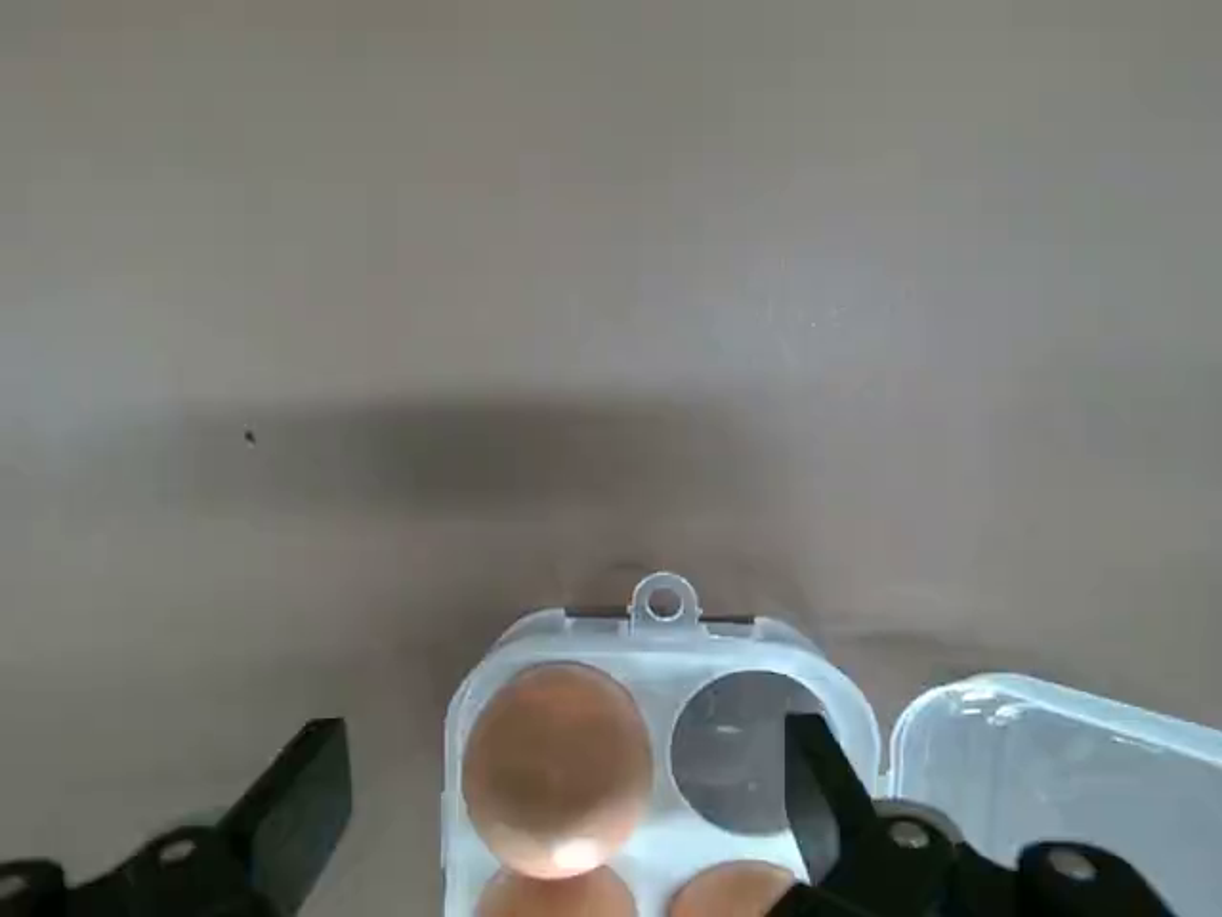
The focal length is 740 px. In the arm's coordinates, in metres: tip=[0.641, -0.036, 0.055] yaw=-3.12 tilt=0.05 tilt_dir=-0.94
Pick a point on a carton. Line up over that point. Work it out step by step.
Carton: at (661, 736)
Where the gripper would land: (576, 703)
Offset right in the image ≈ 0.020 m
Offset up in the image ≈ -0.014 m
Image right, in the arm's axes = (cos(yaw), sin(yaw)) = (cos(-3.12), sin(-3.12)) = (-1.000, -0.022)
Image up, in the arm's axes = (-sin(yaw), cos(yaw)) = (0.022, -1.000)
Move = offset right × image right + offset up × image up = 0.020 × (-1.000, -0.022) + (-0.014) × (0.022, -1.000) = (-0.020, 0.014) m
Goal = tip + move = (0.641, -0.036) + (-0.020, 0.014) = (0.621, -0.022) m
Length of the move = √((-0.020)² + 0.014²) = 0.024 m
Lined up before moving (within 0.02 m)? 0.024 ≥ 0.02, so no
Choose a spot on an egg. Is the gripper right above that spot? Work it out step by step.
Egg: at (556, 765)
Where the gripper would land: (576, 703)
Offset right in the image ≈ -0.003 m
Offset up in the image ≈ -0.011 m
Image right, in the arm's axes = (cos(yaw), sin(yaw)) = (cos(-3.12), sin(-3.12)) = (-1.000, -0.022)
Image up, in the arm's axes = (-sin(yaw), cos(yaw)) = (0.022, -1.000)
Move = offset right × image right + offset up × image up = -0.003 × (-1.000, -0.022) + (-0.011) × (0.022, -1.000) = (0.003, 0.011) m
Goal = tip + move = (0.641, -0.036) + (0.003, 0.011) = (0.644, -0.025) m
Length of the move = √(0.003² + 0.011²) = 0.011 m
Lined up (within 0.02 m)? 0.011 < 0.02, so yes
